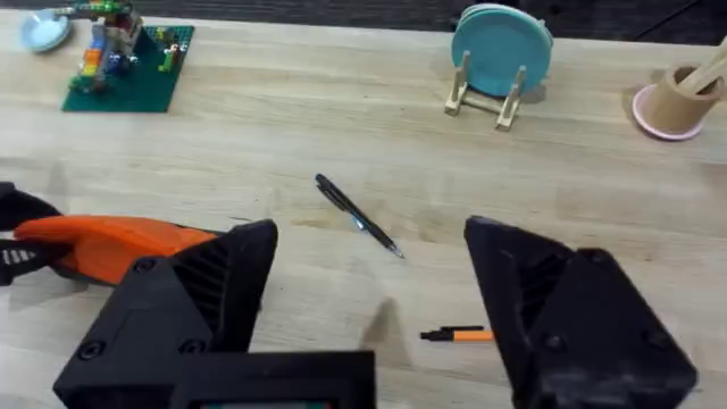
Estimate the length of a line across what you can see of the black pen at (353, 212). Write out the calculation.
Physical size: about 14.0 cm
Endpoints: (316, 177), (399, 257)
Size in the image = sqrt((399 - 316)^2 + (257 - 177)^2) = 115 px
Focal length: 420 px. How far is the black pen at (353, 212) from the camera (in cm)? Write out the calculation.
Distance from the camera = focal length * physical size / size in the image = 420 * 14.0 / 115 = 51.1 cm
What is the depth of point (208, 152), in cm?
54.6
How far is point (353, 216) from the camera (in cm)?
48.4
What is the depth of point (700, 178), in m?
0.468
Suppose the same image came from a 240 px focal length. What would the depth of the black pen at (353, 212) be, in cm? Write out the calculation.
Distance from the camera = focal length * physical size / size in the image = 240 * 14.0 / 115 = 29.2 cm
